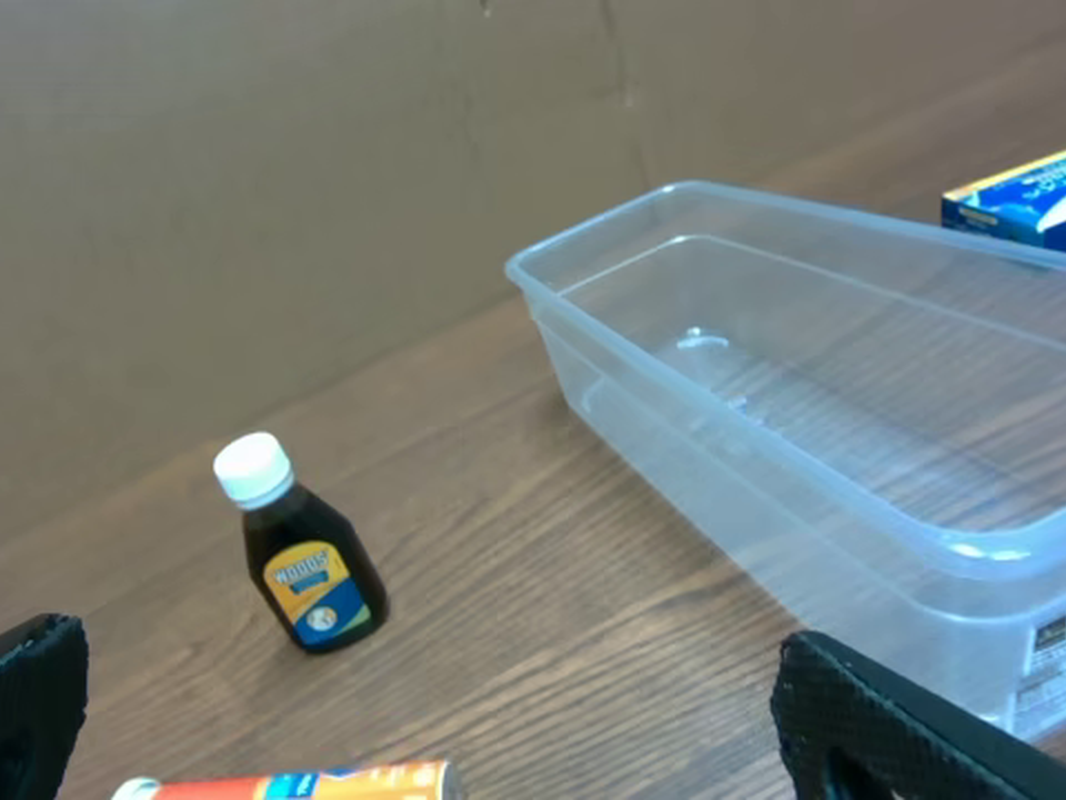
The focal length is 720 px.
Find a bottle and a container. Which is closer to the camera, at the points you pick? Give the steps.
Bottle: at (309, 565), depth ≈ 32.3 cm
Container: at (849, 370), depth ≈ 36.6 cm
Comparison: 32.3 < 36.6
Closer: bottle
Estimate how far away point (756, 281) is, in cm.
40.7
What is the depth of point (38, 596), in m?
0.502
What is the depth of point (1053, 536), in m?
0.169
